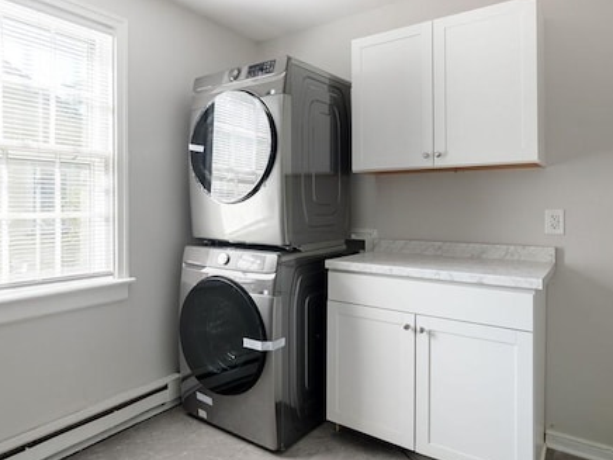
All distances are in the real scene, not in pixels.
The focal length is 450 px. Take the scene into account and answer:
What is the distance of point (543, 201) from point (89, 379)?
2435mm

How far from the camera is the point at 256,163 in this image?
2226mm

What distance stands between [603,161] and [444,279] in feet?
3.23

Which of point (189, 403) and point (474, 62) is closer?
point (474, 62)

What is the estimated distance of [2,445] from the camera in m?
1.83

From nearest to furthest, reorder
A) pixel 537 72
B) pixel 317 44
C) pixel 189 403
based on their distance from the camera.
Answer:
1. pixel 537 72
2. pixel 189 403
3. pixel 317 44

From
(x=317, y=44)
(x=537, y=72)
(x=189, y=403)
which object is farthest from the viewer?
(x=317, y=44)

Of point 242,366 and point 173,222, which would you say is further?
point 173,222

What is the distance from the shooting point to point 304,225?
233cm

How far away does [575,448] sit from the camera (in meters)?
2.31

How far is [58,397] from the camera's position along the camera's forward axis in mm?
2063

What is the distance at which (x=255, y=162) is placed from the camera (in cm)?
223

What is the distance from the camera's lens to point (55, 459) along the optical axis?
2.03 m

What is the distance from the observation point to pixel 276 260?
2153mm

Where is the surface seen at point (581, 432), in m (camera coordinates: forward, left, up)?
(2.31, -1.28, -0.94)

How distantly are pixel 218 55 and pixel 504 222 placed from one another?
6.68 ft

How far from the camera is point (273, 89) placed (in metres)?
2.18

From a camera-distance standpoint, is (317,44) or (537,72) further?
(317,44)

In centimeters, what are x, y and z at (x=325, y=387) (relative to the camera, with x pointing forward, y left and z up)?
(247, -9, -84)

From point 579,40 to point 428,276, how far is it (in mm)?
1379

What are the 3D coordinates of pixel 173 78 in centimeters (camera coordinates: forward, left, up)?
(259, 81, 92)

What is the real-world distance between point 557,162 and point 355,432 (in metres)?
1.69

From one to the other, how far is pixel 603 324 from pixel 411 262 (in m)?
0.90
